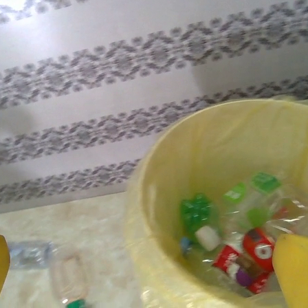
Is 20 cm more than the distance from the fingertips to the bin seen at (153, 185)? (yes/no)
No
